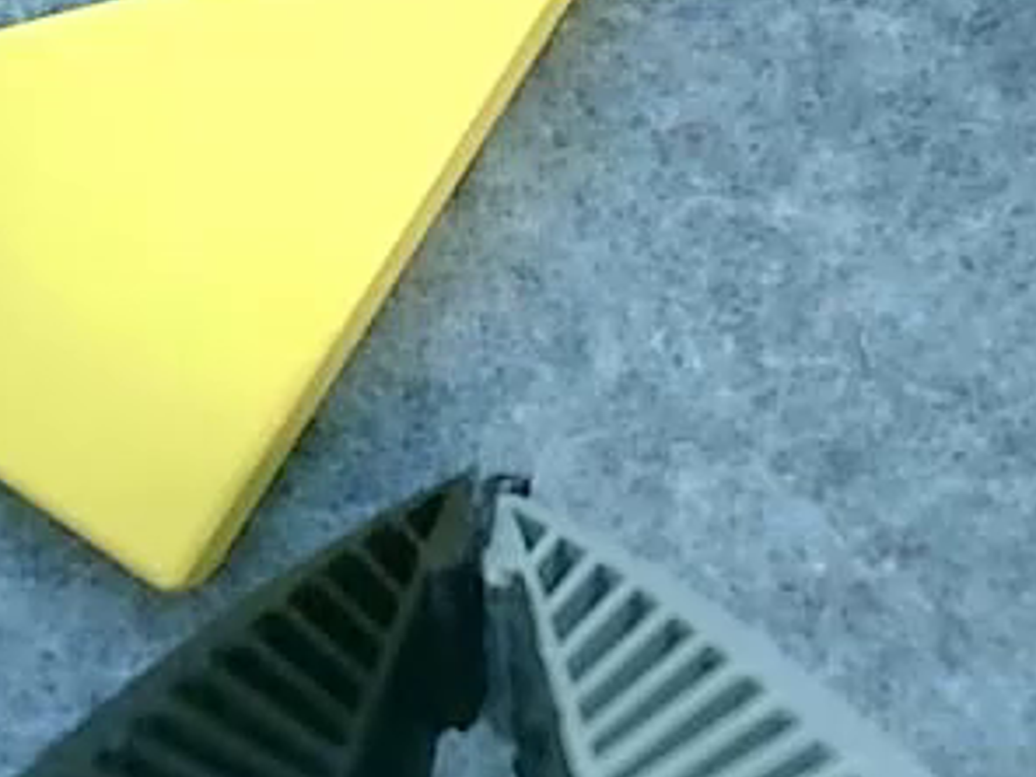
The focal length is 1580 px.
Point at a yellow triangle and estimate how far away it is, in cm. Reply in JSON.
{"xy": [99, 232], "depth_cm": 12.4}
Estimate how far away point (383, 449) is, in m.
0.13
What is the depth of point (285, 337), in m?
0.12
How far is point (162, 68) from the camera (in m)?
0.12
